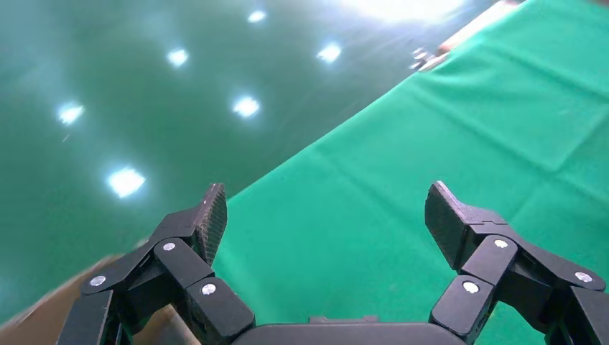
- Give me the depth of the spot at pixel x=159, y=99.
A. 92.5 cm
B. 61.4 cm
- B
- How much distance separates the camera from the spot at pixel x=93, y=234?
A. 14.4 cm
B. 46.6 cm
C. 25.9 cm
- B
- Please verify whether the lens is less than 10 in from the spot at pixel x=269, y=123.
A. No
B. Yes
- A
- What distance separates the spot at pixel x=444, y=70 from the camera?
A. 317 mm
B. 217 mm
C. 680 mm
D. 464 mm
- C
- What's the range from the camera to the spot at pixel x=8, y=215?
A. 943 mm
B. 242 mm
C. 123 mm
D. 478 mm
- D
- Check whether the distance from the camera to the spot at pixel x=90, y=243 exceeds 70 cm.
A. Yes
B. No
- B
